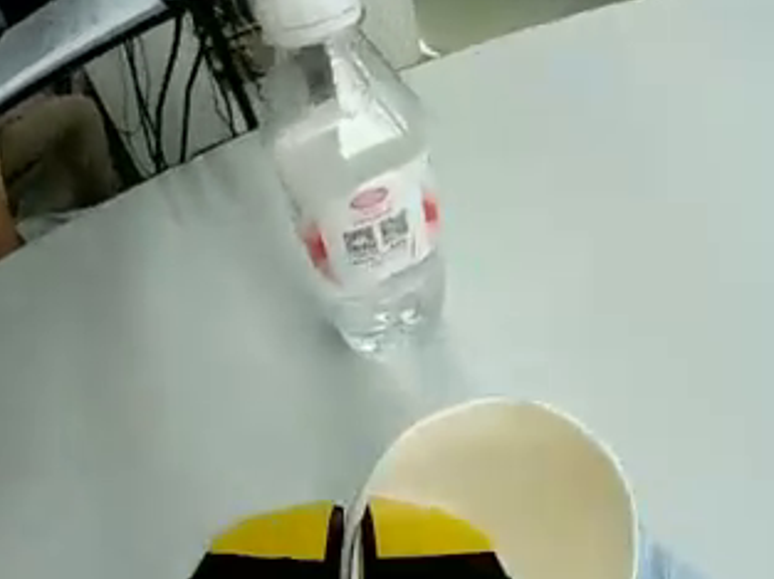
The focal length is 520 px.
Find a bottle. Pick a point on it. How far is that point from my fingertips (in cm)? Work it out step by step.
Where the fingertips would meet: at (379, 480), depth ≈ 12.8 cm
Bottle: at (349, 196), depth ≈ 17.0 cm
Ahead = object depth − fingertip depth = 17.0 − 12.8 = 4.2 cm
Right of the fingertips ≈ -0.7 cm
Down from the fingertips ≈ -7.9 cm
Distance = √(ahead² + right² + down²) = √(4.2² + (-0.7)² + (-7.9)²) = 9.0 cm
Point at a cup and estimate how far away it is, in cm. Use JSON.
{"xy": [513, 493], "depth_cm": 11.2}
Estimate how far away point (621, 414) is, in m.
0.198
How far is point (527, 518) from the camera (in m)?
0.110
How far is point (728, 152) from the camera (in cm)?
28.8
